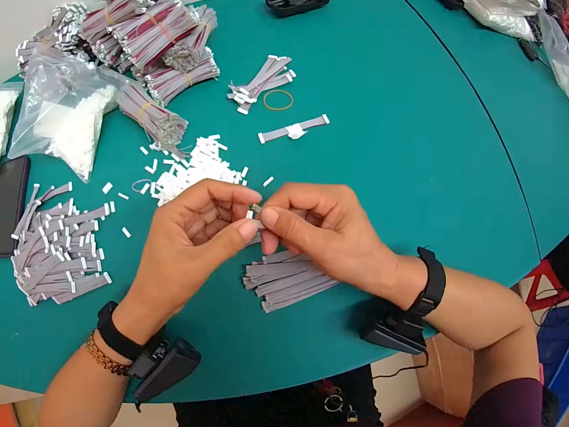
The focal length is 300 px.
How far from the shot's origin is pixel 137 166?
0.325 metres

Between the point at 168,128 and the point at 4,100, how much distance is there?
333mm

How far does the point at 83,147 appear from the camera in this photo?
0.300 m

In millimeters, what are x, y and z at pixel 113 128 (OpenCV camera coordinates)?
(-226, -113, 335)

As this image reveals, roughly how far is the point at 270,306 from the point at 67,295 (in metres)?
0.238

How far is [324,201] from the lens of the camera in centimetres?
22.5

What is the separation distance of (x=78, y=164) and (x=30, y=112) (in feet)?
0.331

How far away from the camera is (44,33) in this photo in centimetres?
30.0

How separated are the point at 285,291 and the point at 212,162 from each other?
0.166 metres

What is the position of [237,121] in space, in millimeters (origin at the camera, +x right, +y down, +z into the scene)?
(-56, -113, 347)

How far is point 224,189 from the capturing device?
226mm

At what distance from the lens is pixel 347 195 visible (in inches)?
8.85

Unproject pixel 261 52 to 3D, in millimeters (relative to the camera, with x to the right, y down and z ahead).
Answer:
(-24, -227, 375)

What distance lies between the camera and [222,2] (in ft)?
1.359

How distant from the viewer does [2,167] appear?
320 mm

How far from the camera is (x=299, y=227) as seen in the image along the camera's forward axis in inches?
8.62
